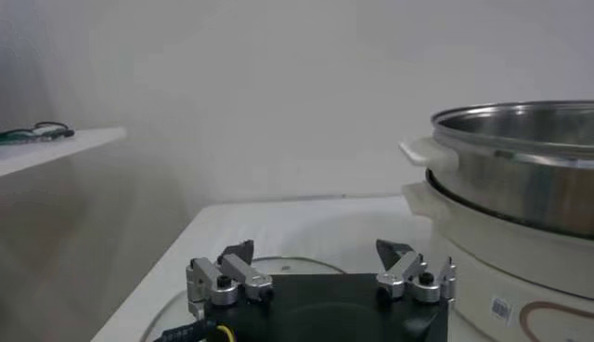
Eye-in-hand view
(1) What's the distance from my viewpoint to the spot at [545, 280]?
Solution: I'd say 258 mm.
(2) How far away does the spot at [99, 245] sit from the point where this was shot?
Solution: Close to 787 mm.
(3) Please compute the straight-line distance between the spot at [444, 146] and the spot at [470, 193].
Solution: I'd say 56 mm.
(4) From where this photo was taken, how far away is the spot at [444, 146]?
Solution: 323 mm, roughly.
